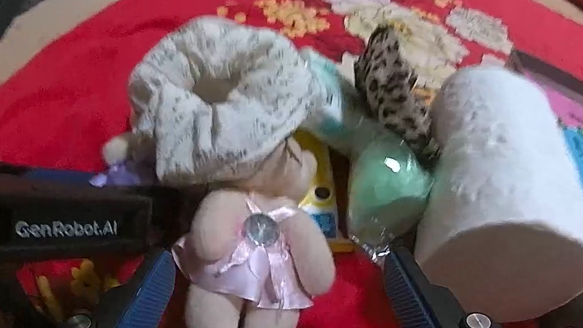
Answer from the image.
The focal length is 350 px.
With x set to the paper roll's center column, would img[:, x:] contain the fluffy white scrunchie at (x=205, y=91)'s center? -> no
If the two vertical halves of the frame changed places, would the paper roll be found to the left of the centre line? -> yes
After exchanging the positions of the fluffy white scrunchie and the paper roll, would the camera see the paper roll as the nearer of the two? -> no
With image rows numbered from the top starting at zero, is the row number of the paper roll larger than that of the fluffy white scrunchie? -> yes
Reading the image from its top edge downward, does the paper roll come after the fluffy white scrunchie? -> yes
A shout from the camera bounces off each object. Which of the fluffy white scrunchie or the paper roll sends its echo back quicker? -> the paper roll
